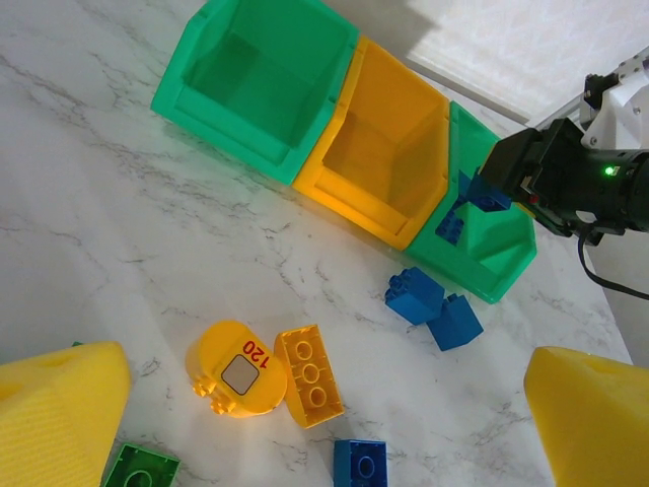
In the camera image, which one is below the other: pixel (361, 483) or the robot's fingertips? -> In the camera image, pixel (361, 483) is below the robot's fingertips.
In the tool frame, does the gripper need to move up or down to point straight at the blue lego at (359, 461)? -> In the gripper's own frame, pointing straight at the blue lego at (359, 461) requires the gripper to move down.
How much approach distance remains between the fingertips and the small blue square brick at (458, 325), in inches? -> Approx. 8.1 inches.
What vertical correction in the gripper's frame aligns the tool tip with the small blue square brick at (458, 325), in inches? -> In gripper coordinates, the vertical correction needed to align with the small blue square brick at (458, 325) is 6.5 inches down.
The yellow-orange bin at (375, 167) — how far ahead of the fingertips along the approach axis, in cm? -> 35.1 centimetres or so.
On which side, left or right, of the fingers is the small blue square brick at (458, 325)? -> It's right for the small blue square brick at (458, 325).
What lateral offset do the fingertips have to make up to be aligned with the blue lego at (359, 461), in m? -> About 0.022 metres right, I think.
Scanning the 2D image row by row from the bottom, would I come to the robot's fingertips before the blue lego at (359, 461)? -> No.
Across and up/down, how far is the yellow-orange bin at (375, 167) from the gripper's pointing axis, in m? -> To line the gripper up with the yellow-orange bin at (375, 167) in its own frame, it should move 0.050 metres right and 0.071 metres down.
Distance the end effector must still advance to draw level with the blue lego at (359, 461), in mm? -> 90 millimetres ahead.
